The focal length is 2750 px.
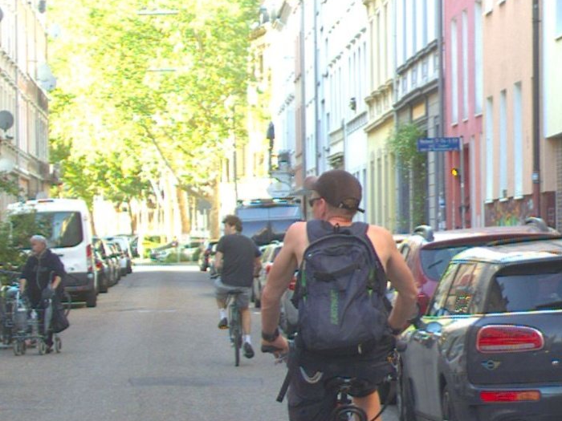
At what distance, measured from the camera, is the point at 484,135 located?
170ft

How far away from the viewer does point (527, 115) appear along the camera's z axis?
45.9 meters

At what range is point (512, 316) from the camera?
54.4 feet

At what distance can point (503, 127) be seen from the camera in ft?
167

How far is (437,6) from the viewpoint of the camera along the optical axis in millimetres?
64658

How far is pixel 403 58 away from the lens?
75.8m
